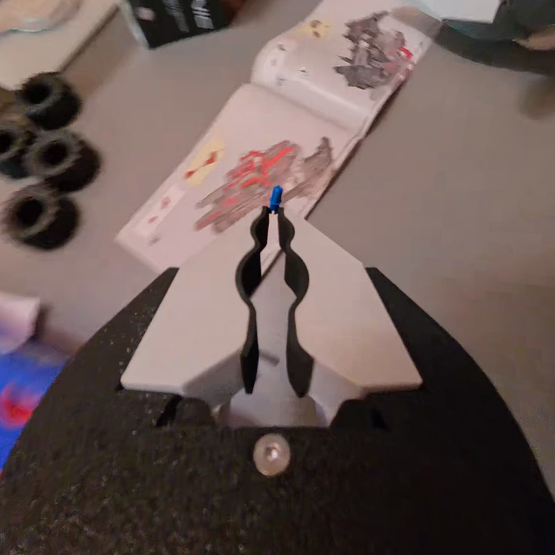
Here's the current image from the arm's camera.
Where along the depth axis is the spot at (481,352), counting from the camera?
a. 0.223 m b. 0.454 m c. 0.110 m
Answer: a. 0.223 m
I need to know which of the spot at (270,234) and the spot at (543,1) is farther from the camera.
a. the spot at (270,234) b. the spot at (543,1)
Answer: b. the spot at (543,1)
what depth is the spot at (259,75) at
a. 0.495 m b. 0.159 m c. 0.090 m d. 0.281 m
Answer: d. 0.281 m
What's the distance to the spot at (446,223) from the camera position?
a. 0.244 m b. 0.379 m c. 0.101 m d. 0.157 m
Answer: a. 0.244 m
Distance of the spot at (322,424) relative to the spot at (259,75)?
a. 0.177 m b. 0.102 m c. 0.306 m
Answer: c. 0.306 m
